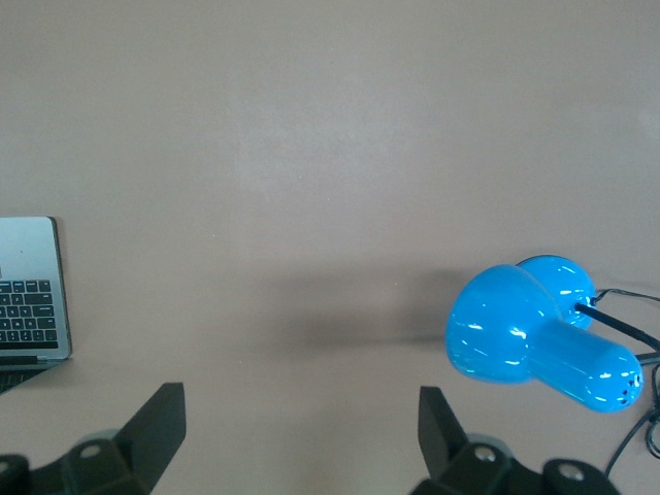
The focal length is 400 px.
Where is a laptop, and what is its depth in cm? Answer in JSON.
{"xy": [35, 339], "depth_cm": 58.6}
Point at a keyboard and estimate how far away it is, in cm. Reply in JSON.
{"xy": [26, 299], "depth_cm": 57.7}
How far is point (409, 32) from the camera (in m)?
0.527
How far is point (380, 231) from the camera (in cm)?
56.4
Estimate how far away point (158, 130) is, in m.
0.550
